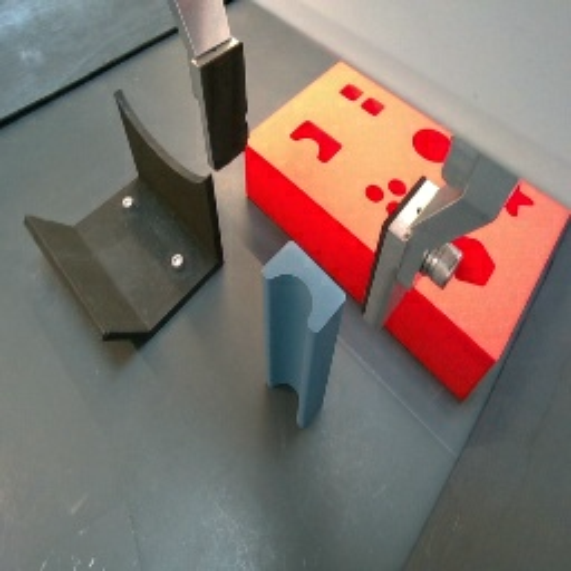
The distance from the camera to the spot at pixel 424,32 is 0.067 m.
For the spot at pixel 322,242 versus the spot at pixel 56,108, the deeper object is the spot at pixel 56,108.
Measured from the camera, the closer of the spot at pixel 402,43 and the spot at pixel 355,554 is the spot at pixel 402,43.
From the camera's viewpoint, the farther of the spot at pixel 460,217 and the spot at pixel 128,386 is the spot at pixel 128,386.
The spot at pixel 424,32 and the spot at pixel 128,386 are 0.248 m apart.
